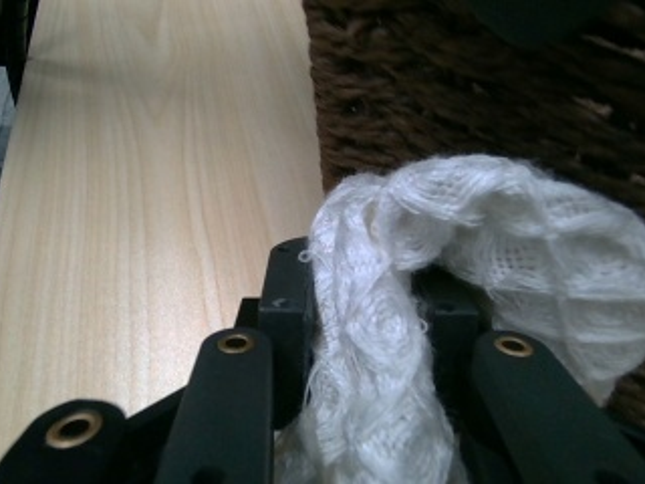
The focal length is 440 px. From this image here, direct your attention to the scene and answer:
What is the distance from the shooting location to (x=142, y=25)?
248mm

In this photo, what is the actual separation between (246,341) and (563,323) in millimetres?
53

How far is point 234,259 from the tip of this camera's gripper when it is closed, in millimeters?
56

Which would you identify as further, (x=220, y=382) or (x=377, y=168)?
(x=377, y=168)

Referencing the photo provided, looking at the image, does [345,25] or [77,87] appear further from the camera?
[77,87]

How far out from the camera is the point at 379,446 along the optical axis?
0.067 meters

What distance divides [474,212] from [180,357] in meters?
0.103

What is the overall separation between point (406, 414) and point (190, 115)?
6.89 inches

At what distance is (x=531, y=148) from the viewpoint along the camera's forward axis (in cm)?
6.3

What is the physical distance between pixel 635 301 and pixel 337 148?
57mm

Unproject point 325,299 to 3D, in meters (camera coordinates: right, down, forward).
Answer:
(0.000, 0.011, 0.082)

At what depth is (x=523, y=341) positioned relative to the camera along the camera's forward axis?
0.236ft

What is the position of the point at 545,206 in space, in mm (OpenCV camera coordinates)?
(32, -5, 65)

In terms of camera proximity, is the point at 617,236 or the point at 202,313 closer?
the point at 617,236

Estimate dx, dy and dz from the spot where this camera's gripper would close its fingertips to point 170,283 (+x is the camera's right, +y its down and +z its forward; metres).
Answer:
(-0.057, 0.008, 0.038)

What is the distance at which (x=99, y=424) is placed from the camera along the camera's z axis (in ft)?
0.183

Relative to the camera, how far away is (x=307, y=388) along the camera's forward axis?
78 millimetres

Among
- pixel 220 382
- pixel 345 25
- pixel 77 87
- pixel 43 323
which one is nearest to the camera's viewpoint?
pixel 220 382

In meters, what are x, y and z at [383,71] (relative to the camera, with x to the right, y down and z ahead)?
(0.012, -0.033, 0.085)

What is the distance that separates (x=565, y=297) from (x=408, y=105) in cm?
4.6

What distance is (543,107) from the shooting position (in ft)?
0.232

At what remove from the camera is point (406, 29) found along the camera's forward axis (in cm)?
7.6

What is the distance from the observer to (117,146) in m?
0.191

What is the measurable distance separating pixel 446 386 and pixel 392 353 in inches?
0.53

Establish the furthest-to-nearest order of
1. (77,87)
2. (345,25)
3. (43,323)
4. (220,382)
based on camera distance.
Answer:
(77,87) → (43,323) → (345,25) → (220,382)

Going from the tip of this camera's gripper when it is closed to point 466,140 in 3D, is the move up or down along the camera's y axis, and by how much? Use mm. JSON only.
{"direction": "up", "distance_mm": 22}

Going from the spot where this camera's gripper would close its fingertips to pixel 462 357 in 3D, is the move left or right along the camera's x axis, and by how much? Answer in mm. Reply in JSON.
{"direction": "right", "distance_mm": 19}
